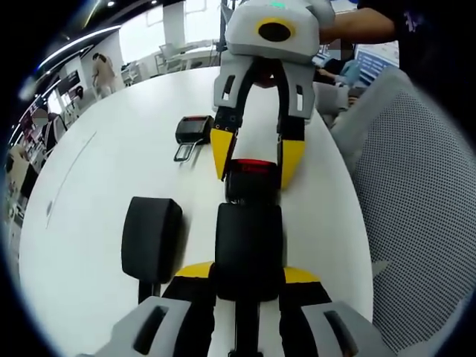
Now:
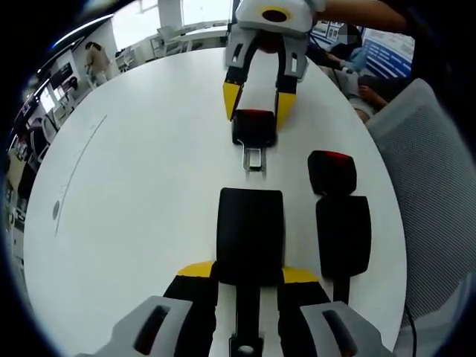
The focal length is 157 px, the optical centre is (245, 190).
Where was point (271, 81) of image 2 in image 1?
hidden
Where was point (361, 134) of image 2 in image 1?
[324, 136]
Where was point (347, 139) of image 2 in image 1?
hidden
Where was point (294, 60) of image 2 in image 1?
moved
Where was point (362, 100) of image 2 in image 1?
hidden
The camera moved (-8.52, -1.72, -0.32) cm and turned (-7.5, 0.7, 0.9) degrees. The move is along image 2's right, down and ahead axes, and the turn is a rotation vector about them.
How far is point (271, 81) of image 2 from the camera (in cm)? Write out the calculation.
In image 1: hidden, so can't triangulate
Depth by eye ≈ 27.6 cm
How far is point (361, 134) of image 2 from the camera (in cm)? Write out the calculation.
In image 1: (324, 136)
Lens distortion: too large to triangulate
Depth by eye ≈ 21.8 cm
